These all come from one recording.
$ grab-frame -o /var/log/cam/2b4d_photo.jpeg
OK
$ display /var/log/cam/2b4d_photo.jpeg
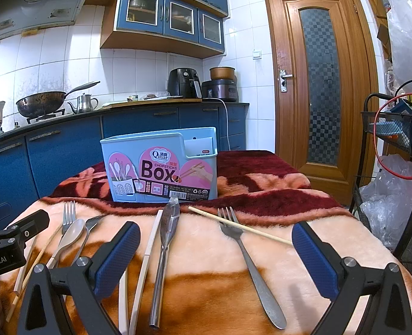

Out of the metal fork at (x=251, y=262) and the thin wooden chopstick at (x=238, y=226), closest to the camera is the metal fork.
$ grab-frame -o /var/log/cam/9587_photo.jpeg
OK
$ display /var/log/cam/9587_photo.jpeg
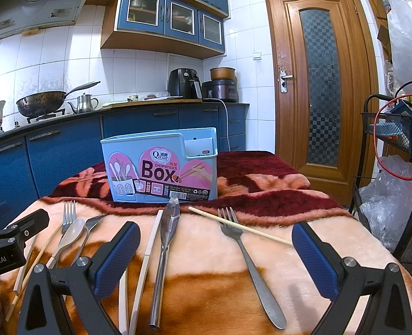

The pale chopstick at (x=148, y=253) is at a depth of 16.4 cm.
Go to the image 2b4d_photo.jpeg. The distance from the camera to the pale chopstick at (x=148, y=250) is 16.8 cm.
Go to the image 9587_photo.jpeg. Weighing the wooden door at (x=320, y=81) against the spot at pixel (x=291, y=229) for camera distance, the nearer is the spot at pixel (x=291, y=229).
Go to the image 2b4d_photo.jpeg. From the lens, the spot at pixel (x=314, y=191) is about 26.7 cm away.
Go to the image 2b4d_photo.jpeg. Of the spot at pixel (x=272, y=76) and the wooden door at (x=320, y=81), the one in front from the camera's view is the wooden door at (x=320, y=81).
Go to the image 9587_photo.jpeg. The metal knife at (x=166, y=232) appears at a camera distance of 19.9 cm.
